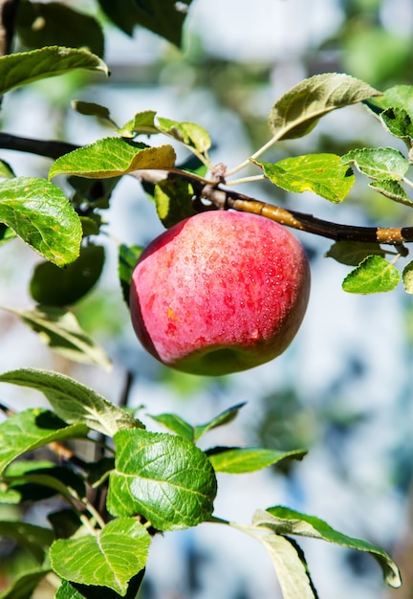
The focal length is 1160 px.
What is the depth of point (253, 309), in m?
0.486
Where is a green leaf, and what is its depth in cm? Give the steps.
Pixel: (326, 533)
Edge pixels: (257, 510), (397, 567)
Apparent size = √((397 − 257)² + (567 − 510)²) = 151 px
Actual size ≈ 6.2 cm
Distance from the camera = focal length × actual size ÷ apparent size = 1160 × 6.2 ÷ 151 = 47.6 cm
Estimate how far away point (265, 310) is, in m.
0.487
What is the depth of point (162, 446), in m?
0.437
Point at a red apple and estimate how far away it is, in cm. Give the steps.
Pixel: (220, 293)
Edge pixels: (134, 325), (306, 260)
Apparent size = √((306 − 134)² + (325 − 260)²) = 184 px
Actual size ≈ 7.8 cm
Distance from the camera = focal length × actual size ÷ apparent size = 1160 × 7.8 ÷ 184 = 49.2 cm
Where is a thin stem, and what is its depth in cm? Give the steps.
Pixel: (253, 156)
Edge pixels: (226, 176), (278, 137)
Apparent size = √((278 − 226)² + (176 − 137)²) = 65 px
Actual size ≈ 2.8 cm
Distance from the camera = focal length × actual size ÷ apparent size = 1160 × 2.8 ÷ 65 = 50.0 cm
